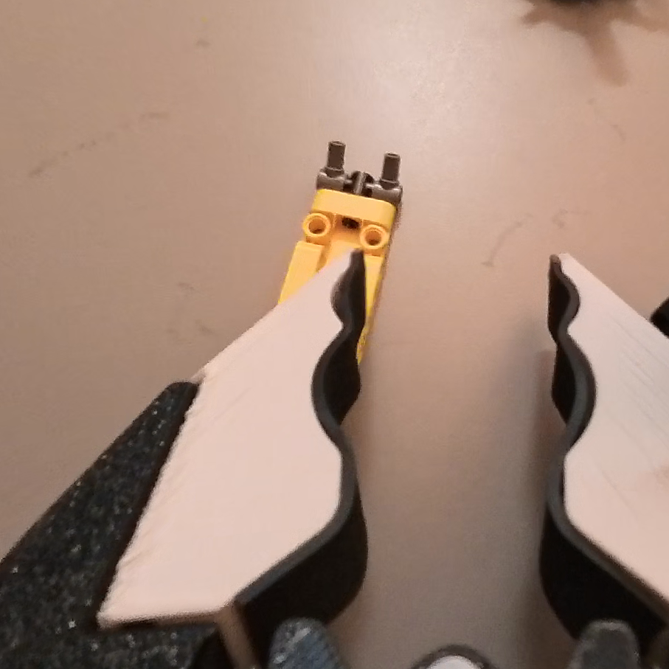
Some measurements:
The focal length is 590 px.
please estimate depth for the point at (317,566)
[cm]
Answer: 7.1 centimetres
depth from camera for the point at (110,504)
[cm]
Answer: 8.2 centimetres
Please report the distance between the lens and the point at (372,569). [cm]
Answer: 14.9 centimetres
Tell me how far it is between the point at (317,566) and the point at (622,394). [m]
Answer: 0.050 metres
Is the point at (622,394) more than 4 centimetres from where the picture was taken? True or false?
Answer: true
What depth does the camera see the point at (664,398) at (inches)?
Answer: 3.2 inches
